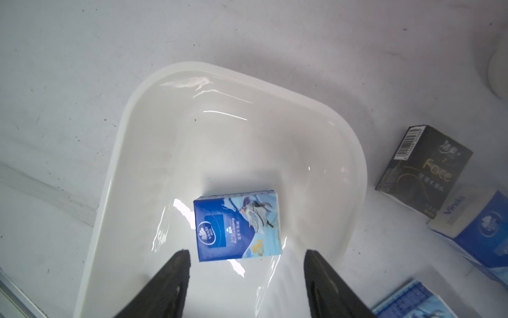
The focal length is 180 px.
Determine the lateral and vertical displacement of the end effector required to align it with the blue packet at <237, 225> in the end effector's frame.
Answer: 0.009 metres to the left and 0.020 metres down
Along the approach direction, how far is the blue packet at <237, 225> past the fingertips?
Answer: 0.043 metres
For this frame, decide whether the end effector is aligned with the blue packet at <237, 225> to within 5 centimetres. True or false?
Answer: true
